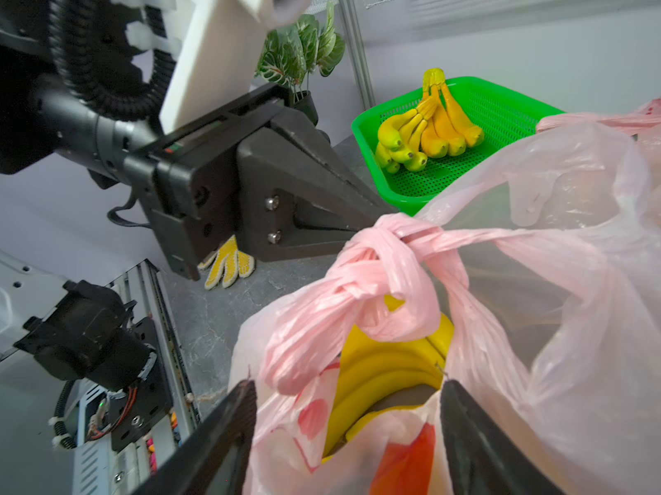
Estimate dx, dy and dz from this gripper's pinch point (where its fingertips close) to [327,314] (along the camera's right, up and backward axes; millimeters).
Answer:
(-7, 26, -2)

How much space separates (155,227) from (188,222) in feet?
0.057

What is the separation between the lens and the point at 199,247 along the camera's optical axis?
121 millimetres

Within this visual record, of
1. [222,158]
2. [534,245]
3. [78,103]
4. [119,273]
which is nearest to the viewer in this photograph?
[534,245]

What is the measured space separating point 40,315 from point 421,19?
2.577 feet

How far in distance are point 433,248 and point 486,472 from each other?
0.202ft

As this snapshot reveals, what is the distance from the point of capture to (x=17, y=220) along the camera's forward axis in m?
0.516

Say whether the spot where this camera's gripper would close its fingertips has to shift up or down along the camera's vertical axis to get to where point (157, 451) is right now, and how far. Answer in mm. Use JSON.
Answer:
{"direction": "down", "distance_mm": 169}

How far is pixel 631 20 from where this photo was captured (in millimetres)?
357

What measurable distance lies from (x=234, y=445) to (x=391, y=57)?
2.709 ft

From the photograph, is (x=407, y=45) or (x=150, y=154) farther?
(x=407, y=45)

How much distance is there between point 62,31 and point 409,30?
2.348 ft

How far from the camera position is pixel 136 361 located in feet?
1.305

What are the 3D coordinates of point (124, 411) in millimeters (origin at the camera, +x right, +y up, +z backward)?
(-260, -193, -372)

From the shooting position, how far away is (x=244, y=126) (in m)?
0.121

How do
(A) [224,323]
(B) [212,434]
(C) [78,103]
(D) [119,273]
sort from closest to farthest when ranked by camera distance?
(B) [212,434] → (C) [78,103] → (A) [224,323] → (D) [119,273]

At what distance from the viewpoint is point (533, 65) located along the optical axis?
1.554 ft

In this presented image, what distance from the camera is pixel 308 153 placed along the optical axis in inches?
4.83

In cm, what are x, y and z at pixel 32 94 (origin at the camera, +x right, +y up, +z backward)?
(-13.7, 6.6, -13.4)

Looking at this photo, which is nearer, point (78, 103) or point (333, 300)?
point (333, 300)

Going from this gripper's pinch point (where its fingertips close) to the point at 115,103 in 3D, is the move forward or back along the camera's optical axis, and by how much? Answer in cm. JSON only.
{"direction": "forward", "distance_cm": 2.3}

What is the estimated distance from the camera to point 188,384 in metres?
0.390

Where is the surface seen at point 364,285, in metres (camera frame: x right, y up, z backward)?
(0.012, -0.012, -0.097)

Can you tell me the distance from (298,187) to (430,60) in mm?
679

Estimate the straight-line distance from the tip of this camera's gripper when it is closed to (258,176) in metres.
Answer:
0.086

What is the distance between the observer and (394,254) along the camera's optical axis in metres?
0.096

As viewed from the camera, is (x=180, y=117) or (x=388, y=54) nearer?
(x=180, y=117)
